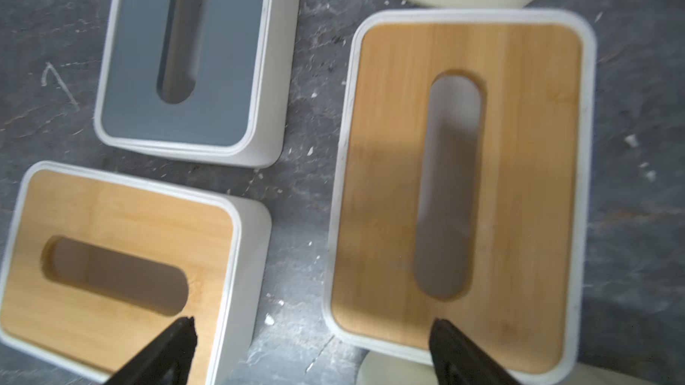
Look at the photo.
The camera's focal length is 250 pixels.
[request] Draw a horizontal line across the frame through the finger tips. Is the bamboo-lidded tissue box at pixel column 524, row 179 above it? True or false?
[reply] true
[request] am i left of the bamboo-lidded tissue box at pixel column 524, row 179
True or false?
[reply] true
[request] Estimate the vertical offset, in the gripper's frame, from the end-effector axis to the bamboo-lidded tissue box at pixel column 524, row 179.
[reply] up: 0.031 metres
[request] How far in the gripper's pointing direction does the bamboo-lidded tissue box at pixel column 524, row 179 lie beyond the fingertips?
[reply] 0.061 metres
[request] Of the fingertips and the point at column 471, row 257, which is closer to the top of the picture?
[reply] the point at column 471, row 257
